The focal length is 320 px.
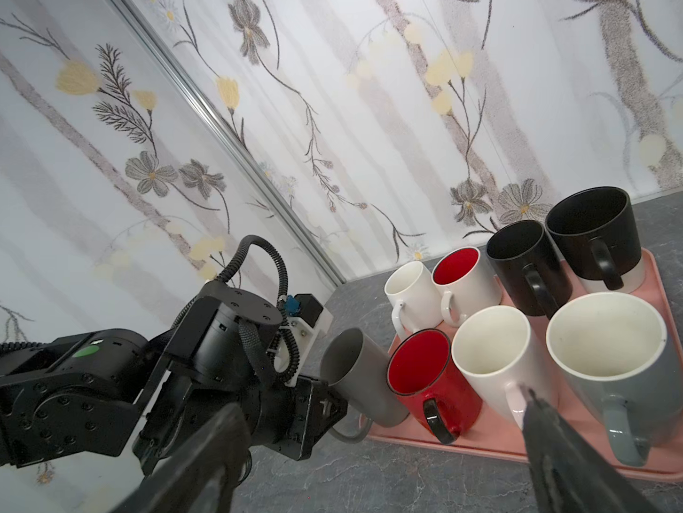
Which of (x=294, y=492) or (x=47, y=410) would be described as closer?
(x=47, y=410)

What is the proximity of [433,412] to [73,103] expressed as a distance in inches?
34.29

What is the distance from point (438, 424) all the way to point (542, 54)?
50.5cm

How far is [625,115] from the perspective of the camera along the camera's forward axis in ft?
1.364

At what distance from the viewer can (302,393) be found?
328mm

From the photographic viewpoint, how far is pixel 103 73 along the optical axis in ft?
2.477

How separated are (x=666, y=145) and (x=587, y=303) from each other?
36.2 centimetres

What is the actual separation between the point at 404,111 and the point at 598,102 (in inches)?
12.75

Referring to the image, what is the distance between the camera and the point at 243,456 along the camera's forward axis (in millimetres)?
101

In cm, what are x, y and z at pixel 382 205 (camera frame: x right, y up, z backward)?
(10.7, 12.0, -77.9)

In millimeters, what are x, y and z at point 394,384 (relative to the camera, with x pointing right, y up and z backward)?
(67, -144, -388)

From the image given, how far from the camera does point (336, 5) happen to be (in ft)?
1.853

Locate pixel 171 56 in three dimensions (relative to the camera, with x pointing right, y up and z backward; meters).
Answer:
(-0.420, 0.471, -0.839)

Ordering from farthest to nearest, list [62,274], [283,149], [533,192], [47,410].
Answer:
[283,149]
[62,274]
[533,192]
[47,410]

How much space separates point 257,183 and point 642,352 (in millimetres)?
882

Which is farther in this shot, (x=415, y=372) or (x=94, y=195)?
(x=94, y=195)

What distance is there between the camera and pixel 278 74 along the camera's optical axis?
716 millimetres

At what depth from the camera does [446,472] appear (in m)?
0.348

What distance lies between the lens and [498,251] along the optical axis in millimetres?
430

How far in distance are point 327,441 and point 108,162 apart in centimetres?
69.2

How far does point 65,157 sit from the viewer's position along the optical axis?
69.8 cm

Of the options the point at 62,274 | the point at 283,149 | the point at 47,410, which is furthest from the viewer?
the point at 283,149

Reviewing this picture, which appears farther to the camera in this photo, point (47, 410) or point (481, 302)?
point (481, 302)
